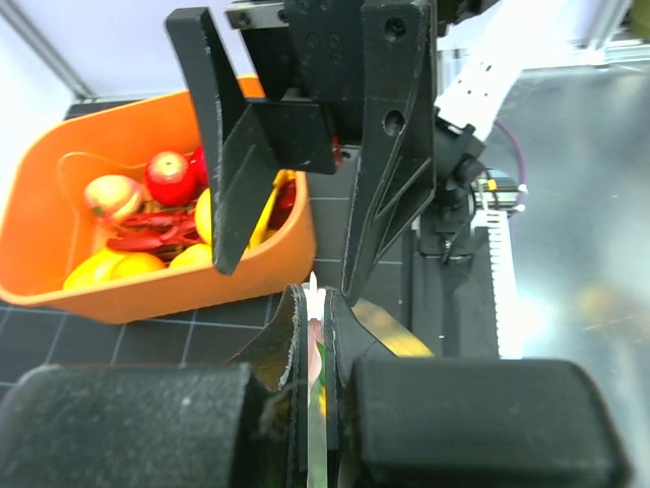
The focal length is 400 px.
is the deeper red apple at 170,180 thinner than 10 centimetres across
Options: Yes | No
Yes
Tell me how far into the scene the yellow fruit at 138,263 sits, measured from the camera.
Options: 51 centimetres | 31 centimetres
51 centimetres
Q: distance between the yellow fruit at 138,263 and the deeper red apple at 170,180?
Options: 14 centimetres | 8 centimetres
14 centimetres
